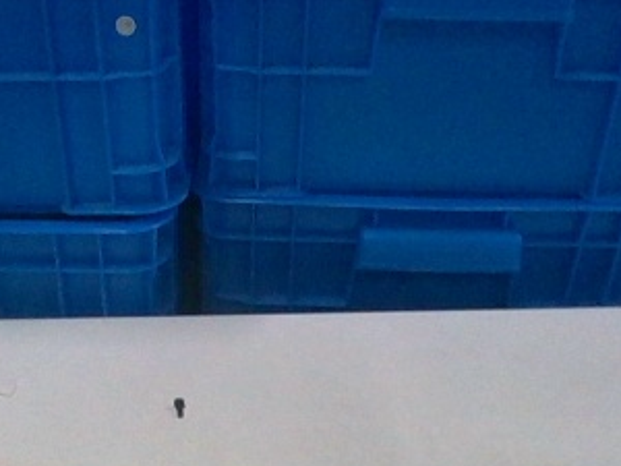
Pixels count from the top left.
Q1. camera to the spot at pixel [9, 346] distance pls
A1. 46.2 cm.

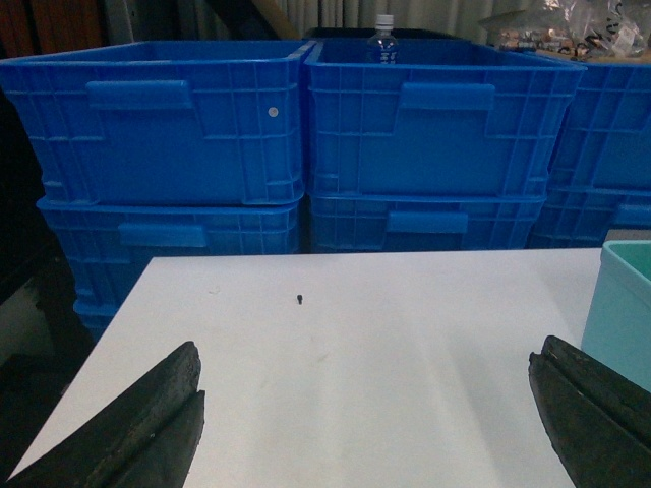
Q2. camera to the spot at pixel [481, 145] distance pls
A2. 48.9 cm.

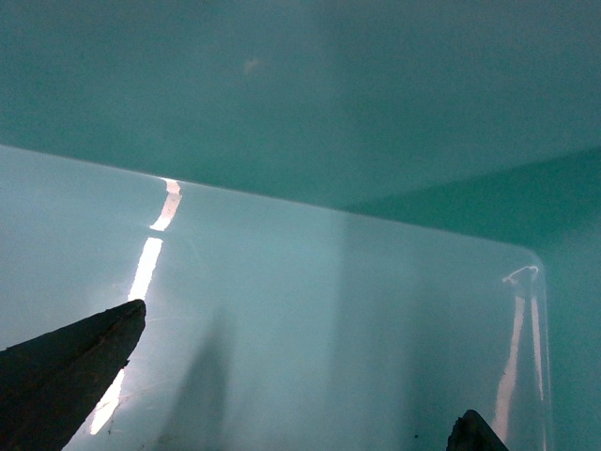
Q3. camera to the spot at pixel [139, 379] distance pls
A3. 11.8 cm.

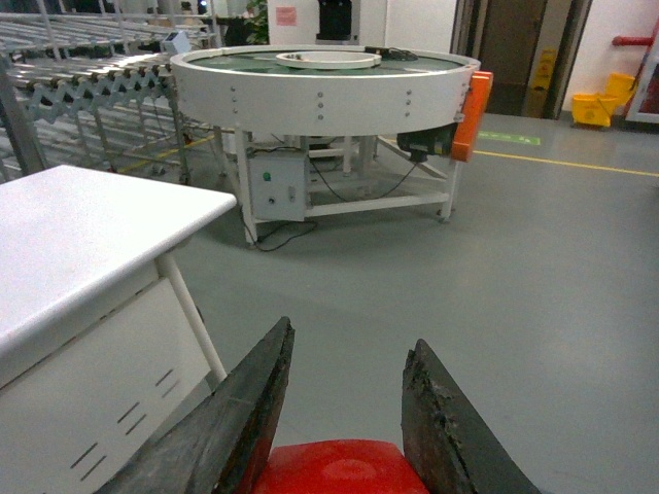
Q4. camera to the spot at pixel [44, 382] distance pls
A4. 63.5 cm.

